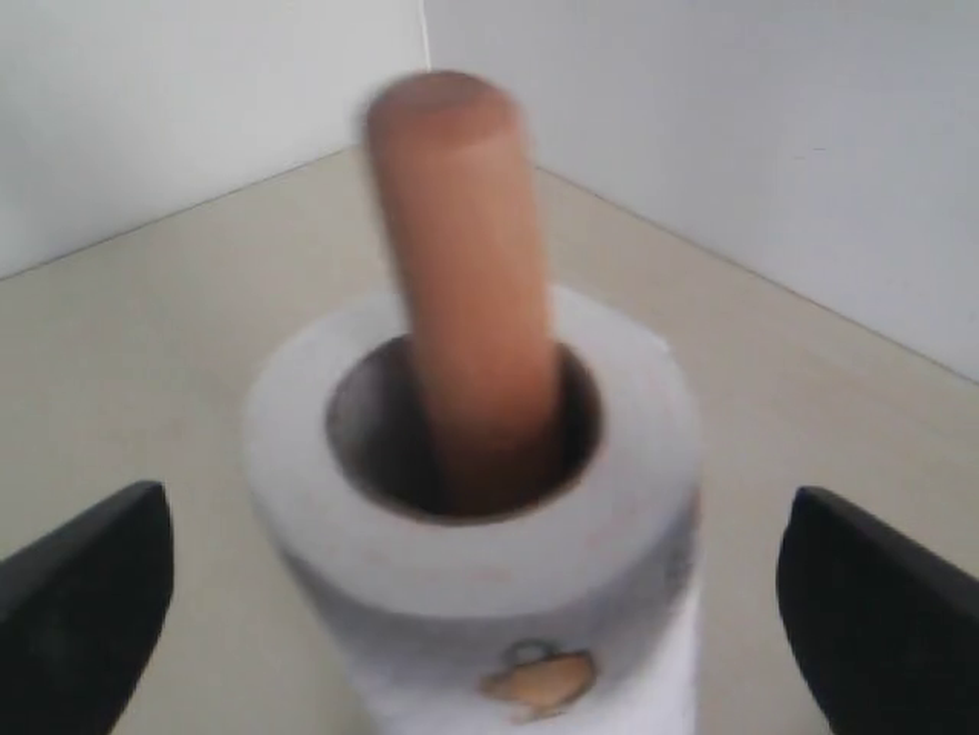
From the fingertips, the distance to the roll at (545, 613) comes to 3.0 cm.
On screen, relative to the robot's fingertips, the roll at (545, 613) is lower.
